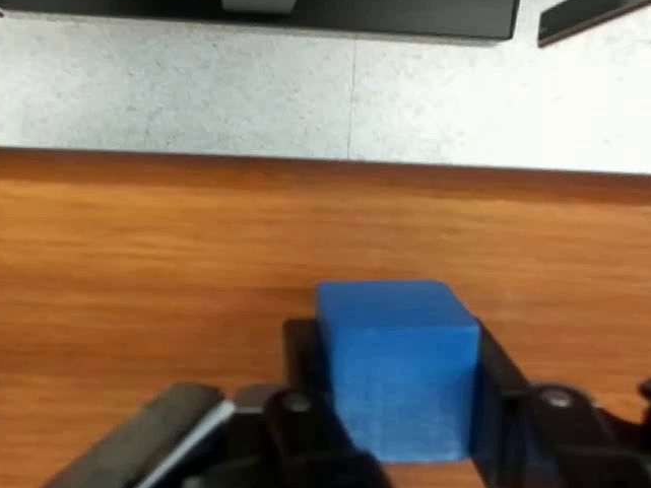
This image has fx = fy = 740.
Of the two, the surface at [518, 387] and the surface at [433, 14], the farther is the surface at [433, 14].
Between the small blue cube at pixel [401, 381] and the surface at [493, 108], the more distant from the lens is the surface at [493, 108].
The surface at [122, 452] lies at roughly 4.2 inches from the camera.
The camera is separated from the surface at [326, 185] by 7.4 inches.
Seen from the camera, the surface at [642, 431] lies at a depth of 5.0 inches.
